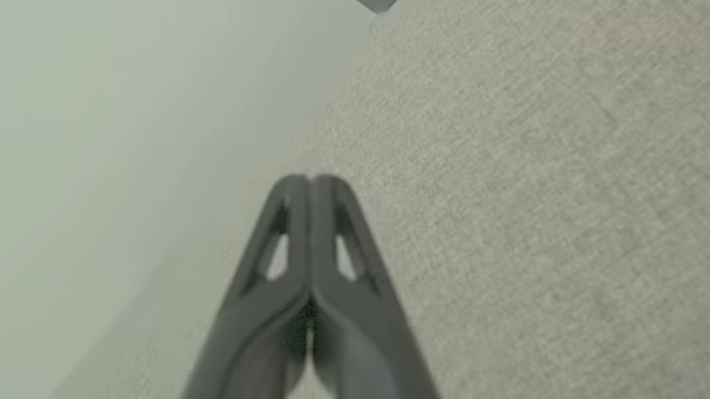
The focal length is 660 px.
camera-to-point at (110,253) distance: 93.4 cm.
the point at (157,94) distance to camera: 76.7 cm.
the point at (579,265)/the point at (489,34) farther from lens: The point at (489,34).
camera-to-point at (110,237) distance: 91.3 cm.
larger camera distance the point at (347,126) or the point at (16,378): The point at (16,378).
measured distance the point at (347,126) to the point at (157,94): 47.4 cm.
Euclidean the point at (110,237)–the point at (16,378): 40.9 cm.
